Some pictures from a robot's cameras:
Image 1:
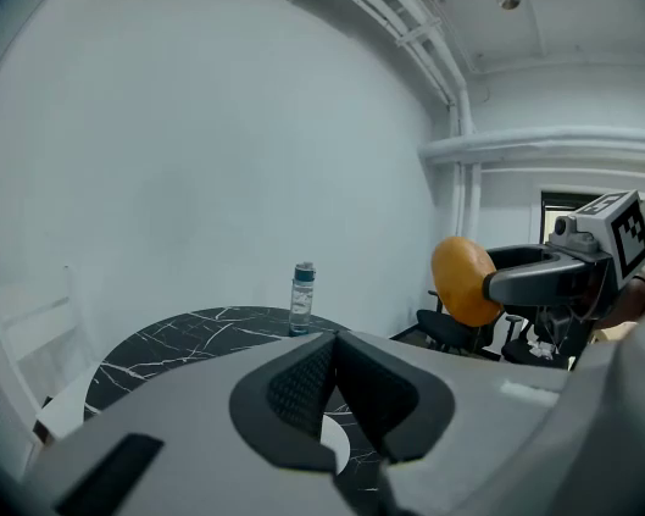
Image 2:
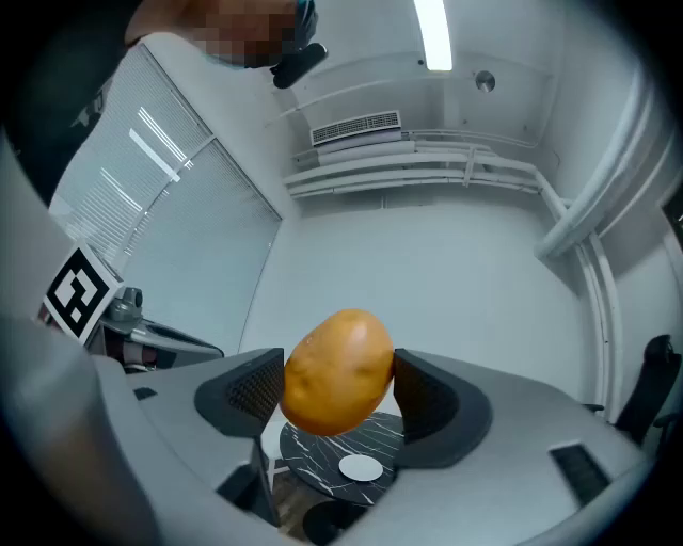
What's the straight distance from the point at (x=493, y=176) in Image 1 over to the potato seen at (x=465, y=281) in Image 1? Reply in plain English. Taking depth into account, the point at (x=493, y=176) in Image 1 and the potato seen at (x=465, y=281) in Image 1 are 215.3 centimetres apart.
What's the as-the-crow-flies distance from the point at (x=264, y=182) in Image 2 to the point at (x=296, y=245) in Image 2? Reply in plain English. From the point at (x=264, y=182) in Image 2 to the point at (x=296, y=245) in Image 2 it is 80.2 centimetres.
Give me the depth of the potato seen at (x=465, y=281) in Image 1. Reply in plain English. The potato seen at (x=465, y=281) in Image 1 has a depth from the camera of 13.3 centimetres.
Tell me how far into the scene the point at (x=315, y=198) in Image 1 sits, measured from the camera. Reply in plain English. The distance between the camera and the point at (x=315, y=198) in Image 1 comes out to 99.7 centimetres.
